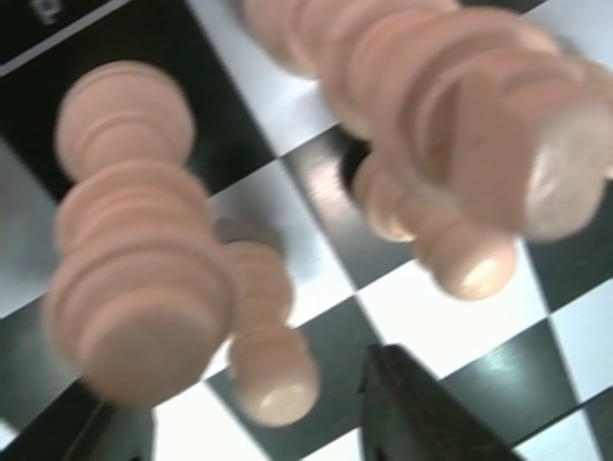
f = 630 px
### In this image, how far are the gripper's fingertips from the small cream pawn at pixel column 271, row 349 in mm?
16mm.

